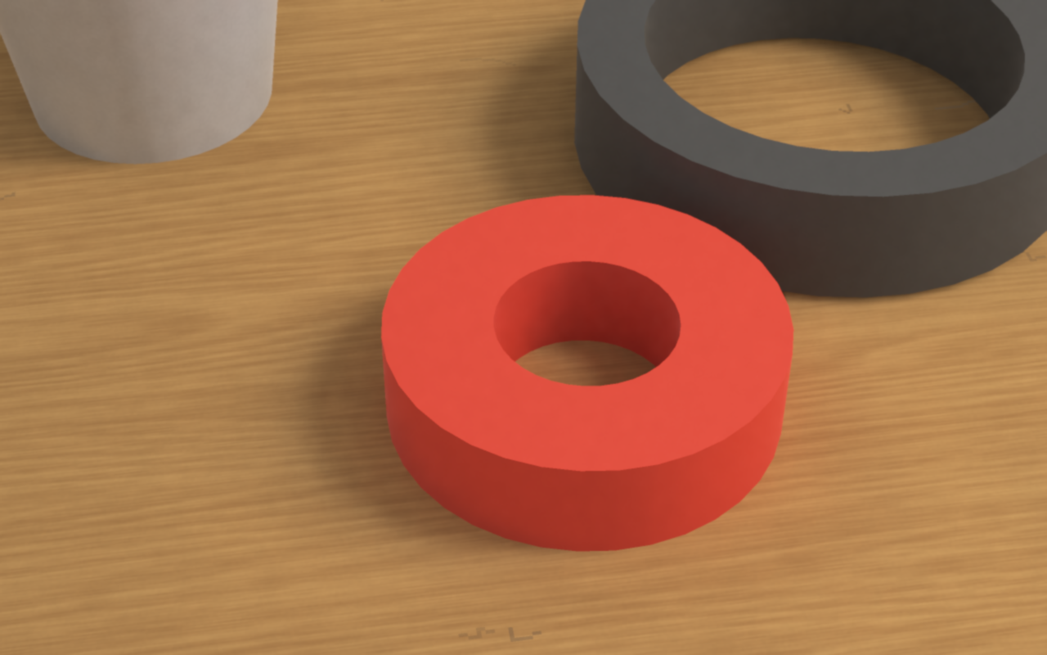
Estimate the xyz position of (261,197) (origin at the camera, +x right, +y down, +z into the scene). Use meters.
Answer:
(-0.053, -0.026, 0.358)

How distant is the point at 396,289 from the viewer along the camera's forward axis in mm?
308

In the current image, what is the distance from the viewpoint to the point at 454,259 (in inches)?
12.36

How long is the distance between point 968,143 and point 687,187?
0.053 metres

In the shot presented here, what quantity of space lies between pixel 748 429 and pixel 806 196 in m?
0.055

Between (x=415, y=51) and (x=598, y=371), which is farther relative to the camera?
(x=415, y=51)

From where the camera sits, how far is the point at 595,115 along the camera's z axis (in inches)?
13.65

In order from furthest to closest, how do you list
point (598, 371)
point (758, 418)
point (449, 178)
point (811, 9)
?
1. point (811, 9)
2. point (449, 178)
3. point (598, 371)
4. point (758, 418)

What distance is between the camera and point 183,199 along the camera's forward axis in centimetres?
35.7

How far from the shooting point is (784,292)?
337 millimetres

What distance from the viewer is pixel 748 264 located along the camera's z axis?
31.3 centimetres

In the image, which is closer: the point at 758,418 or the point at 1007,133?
the point at 758,418

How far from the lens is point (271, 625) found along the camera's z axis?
0.277m

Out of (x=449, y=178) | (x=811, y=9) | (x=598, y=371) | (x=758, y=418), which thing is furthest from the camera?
(x=811, y=9)

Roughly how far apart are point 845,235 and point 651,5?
0.237 ft

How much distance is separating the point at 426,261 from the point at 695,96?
98 millimetres

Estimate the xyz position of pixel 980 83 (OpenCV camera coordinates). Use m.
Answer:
(0.098, -0.052, 0.379)

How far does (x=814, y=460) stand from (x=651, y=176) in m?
0.066

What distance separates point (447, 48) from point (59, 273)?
0.107 m

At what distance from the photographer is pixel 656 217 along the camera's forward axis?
1.060 ft

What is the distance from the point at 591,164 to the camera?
356 mm

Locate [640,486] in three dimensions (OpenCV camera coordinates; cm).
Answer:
(1.8, 2.5, 27.9)

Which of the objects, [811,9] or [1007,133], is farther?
[811,9]
